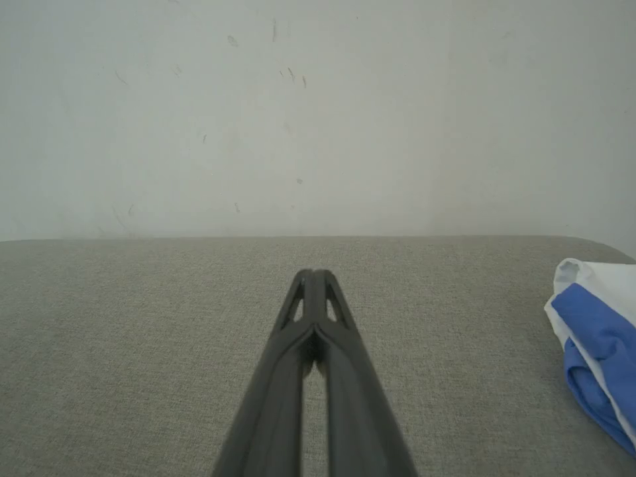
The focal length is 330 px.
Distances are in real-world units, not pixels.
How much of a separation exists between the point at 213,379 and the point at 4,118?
27.30 inches

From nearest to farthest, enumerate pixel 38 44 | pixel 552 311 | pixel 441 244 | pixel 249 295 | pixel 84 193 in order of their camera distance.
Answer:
1. pixel 552 311
2. pixel 249 295
3. pixel 441 244
4. pixel 38 44
5. pixel 84 193

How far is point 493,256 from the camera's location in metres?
0.38

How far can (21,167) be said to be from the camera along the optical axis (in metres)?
0.62

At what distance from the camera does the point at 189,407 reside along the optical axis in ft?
0.74

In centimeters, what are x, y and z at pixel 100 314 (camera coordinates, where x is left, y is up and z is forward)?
(21.3, -7.4, 31.6)

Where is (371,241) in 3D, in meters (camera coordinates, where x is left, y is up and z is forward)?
(-0.069, -0.004, 0.418)

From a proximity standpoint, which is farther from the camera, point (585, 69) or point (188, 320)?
point (585, 69)

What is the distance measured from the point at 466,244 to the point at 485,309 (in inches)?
4.99

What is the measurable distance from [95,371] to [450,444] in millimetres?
264

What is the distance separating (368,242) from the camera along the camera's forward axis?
0.42 m

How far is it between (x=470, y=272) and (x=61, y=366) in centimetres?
38.7

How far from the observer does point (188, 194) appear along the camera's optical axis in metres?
0.60

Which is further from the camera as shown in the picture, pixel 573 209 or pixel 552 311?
pixel 573 209

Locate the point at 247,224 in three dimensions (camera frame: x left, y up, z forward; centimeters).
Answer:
(13.2, 2.6, 60.9)

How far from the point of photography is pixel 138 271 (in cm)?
38.0

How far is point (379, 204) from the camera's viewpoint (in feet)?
1.82

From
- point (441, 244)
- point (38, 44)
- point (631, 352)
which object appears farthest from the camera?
point (38, 44)

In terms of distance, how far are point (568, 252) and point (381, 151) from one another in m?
0.28

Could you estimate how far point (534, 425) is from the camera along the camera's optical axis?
20.0 cm

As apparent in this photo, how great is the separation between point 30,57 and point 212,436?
67.4 centimetres

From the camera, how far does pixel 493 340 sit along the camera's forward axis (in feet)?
0.85
